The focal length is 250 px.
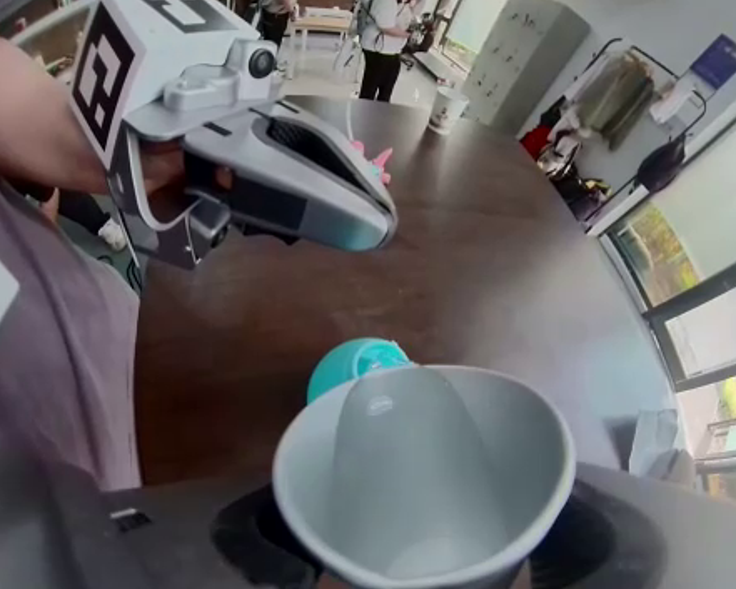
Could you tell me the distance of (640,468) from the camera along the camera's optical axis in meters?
0.187

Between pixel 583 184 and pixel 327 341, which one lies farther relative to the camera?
pixel 583 184

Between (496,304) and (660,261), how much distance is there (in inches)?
101.29

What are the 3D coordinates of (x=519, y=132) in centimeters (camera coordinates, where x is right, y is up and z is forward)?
(166.5, 201.3, 241.8)

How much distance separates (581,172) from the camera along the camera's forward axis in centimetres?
167.1

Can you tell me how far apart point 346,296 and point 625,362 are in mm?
496

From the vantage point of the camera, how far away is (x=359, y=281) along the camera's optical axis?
296 millimetres

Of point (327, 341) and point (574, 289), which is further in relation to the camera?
point (574, 289)

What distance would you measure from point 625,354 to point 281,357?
0.558 m

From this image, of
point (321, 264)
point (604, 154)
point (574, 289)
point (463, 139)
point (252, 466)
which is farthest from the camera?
point (604, 154)

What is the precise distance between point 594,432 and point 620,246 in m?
2.652

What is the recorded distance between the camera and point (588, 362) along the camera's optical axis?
28.2 centimetres

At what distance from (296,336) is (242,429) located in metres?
0.102

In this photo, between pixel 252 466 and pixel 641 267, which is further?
pixel 641 267

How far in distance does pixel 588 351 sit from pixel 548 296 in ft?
0.376

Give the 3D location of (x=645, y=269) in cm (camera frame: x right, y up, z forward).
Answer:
(249.2, 35.0, 145.3)

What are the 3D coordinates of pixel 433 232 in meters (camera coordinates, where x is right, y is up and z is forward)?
(0.091, 0.091, 0.353)

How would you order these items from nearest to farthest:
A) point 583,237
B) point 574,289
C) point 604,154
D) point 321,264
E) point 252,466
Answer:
1. point 252,466
2. point 321,264
3. point 574,289
4. point 583,237
5. point 604,154

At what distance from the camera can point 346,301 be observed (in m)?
0.282

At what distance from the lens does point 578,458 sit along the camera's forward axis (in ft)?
0.680

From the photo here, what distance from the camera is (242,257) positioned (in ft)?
0.961

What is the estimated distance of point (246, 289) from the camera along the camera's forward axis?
27.4 cm

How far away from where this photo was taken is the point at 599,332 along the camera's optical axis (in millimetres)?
315
